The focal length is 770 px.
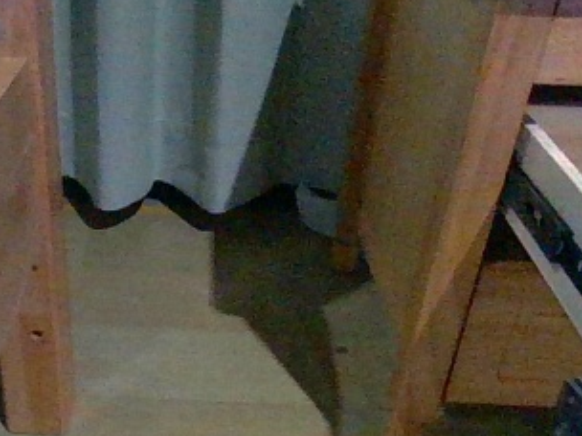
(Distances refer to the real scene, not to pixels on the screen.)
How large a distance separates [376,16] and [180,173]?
1.296 ft

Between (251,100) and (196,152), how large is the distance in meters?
0.121

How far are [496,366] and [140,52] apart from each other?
56.1cm

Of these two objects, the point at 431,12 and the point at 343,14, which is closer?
the point at 431,12

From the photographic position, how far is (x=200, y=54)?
38.40 inches

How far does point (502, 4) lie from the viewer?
19.44 inches

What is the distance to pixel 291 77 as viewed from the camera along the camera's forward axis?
3.278ft

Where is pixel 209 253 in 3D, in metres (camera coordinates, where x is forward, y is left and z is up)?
(1.052, 0.114, -0.049)

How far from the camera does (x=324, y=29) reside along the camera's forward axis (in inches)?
38.04

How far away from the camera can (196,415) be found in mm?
770

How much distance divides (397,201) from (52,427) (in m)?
0.388

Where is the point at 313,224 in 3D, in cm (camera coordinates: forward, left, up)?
(111.4, -2.9, -1.0)

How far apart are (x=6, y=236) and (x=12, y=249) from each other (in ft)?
0.058

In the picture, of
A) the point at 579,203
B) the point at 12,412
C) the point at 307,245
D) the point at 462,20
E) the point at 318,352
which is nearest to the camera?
the point at 579,203

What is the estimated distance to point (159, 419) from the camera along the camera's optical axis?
75.7 centimetres

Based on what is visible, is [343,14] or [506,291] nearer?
[506,291]

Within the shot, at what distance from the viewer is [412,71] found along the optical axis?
2.254 ft

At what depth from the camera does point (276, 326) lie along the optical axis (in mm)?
926

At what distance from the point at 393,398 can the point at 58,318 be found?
0.303 m

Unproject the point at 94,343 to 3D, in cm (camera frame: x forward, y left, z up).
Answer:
(84.6, 22.3, -14.3)

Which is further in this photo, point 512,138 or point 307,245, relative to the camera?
point 307,245

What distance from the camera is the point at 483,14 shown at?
51.6 cm

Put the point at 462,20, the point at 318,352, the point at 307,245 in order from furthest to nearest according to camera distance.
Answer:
the point at 307,245
the point at 318,352
the point at 462,20
